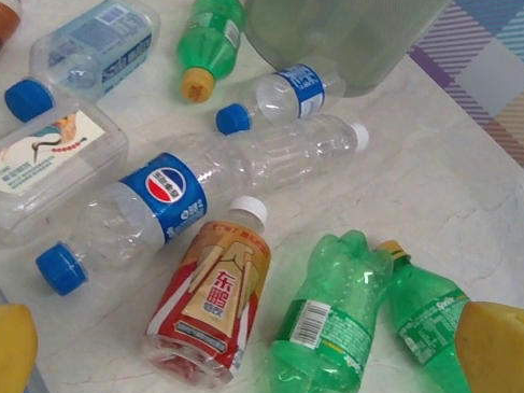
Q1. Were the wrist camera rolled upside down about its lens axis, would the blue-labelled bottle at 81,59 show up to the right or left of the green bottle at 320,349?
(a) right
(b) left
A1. a

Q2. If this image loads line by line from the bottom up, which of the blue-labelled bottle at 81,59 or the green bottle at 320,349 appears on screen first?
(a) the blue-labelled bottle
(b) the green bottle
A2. b

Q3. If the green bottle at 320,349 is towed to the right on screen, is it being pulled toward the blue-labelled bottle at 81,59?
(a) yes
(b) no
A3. b

